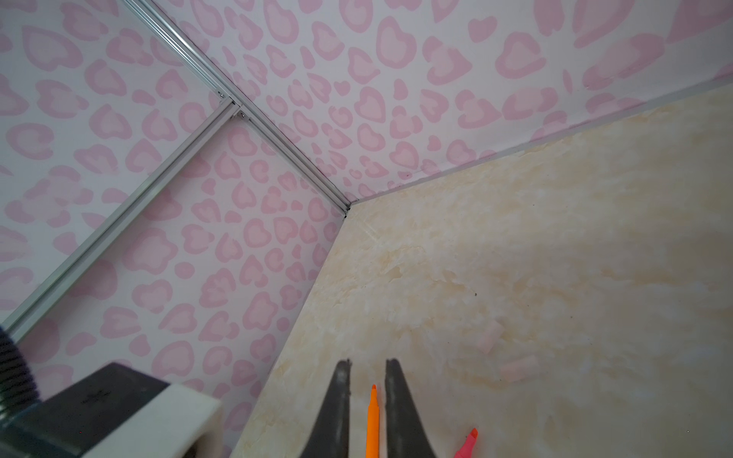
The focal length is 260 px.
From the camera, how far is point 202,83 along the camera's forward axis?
0.613 meters

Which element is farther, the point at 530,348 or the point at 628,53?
the point at 628,53

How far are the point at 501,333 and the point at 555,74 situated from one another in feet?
1.155

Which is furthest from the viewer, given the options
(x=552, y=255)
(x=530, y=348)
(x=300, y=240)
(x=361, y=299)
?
(x=300, y=240)

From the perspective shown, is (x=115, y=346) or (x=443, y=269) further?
(x=115, y=346)

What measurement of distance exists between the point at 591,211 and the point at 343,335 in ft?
1.329

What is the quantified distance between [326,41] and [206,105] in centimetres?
34.6

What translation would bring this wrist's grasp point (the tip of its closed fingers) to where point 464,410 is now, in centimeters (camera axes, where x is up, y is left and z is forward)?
(-13.3, -10.9, 18.3)

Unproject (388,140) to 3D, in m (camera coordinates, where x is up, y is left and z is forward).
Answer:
(0.191, -0.054, 0.585)

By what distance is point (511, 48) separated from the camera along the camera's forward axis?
1.209 ft

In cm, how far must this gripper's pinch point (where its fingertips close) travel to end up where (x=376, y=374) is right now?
32.0

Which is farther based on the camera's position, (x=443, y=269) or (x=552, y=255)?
(x=443, y=269)

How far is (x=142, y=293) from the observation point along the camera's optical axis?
20.12 inches

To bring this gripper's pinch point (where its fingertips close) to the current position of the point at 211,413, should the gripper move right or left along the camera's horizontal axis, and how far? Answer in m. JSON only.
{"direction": "left", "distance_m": 0.049}

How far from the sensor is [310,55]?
50.1 centimetres

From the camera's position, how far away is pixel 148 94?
54.5 centimetres

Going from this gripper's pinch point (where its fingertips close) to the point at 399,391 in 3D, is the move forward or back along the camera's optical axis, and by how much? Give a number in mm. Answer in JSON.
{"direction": "back", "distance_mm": 19}

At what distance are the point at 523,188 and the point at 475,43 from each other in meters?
0.216

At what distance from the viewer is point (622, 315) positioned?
0.236m

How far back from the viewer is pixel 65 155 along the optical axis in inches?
18.13

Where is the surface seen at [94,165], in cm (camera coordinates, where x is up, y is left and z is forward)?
(11.6, 51.0, 48.3)

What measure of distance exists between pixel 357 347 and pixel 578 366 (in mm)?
297

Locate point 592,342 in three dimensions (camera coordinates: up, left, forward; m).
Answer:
(-0.098, -0.213, 0.239)

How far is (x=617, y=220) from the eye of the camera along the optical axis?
28.1 cm

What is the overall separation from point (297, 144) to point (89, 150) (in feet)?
1.362

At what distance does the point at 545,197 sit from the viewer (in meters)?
0.356

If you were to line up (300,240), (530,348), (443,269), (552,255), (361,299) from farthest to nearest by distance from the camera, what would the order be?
(300,240)
(361,299)
(443,269)
(552,255)
(530,348)
